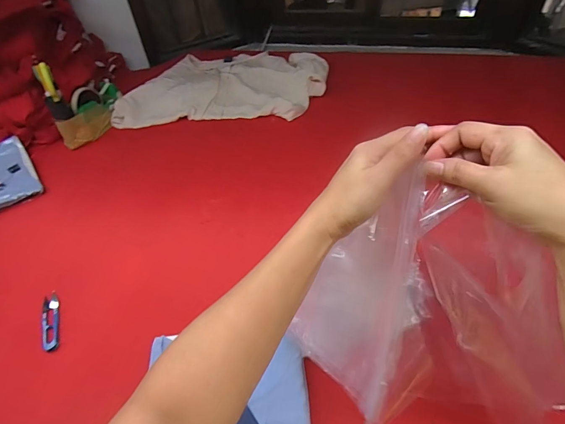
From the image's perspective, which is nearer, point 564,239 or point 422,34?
point 564,239

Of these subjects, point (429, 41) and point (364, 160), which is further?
point (429, 41)

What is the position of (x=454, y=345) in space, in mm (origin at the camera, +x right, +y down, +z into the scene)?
(216, 168, 420)

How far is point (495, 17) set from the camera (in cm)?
110.5

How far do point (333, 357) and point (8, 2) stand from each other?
99.1 centimetres

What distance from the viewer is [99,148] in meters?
0.81

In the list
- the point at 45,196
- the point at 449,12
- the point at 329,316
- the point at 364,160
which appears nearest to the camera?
the point at 364,160

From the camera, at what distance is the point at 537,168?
0.23 metres

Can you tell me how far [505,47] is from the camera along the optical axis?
1.12m

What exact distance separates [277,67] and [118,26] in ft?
1.77

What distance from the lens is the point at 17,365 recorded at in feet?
1.86

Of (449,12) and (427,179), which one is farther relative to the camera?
(449,12)

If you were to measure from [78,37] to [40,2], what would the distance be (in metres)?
0.10

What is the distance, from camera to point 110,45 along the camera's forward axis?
3.459ft

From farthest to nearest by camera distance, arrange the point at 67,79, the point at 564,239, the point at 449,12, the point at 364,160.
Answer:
1. the point at 449,12
2. the point at 67,79
3. the point at 364,160
4. the point at 564,239

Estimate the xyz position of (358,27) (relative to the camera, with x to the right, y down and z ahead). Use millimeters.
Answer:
(294, -715, 1298)

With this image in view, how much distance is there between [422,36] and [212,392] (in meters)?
1.38

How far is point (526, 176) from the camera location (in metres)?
0.23

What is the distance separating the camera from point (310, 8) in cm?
131.7

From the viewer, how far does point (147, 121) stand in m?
0.85

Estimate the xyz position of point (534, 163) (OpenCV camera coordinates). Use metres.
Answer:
(0.175, -0.034, 0.231)

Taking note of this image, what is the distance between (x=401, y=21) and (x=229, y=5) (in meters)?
0.66

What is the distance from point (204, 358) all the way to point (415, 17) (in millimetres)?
1398
